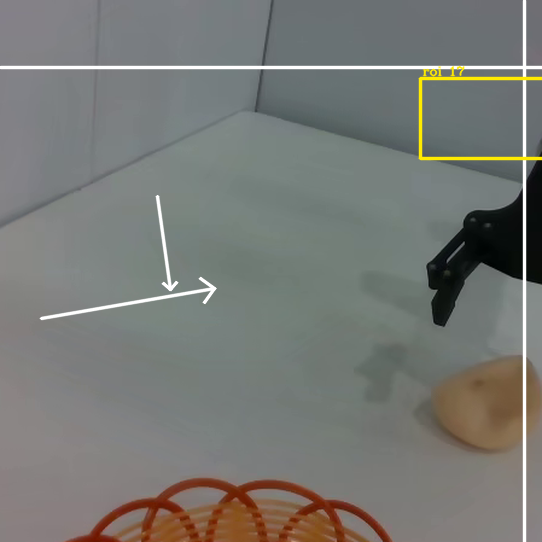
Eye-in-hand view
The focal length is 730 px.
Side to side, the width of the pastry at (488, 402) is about sixty-two millimetres.
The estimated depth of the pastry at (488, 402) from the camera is four hundred thirty-five millimetres.
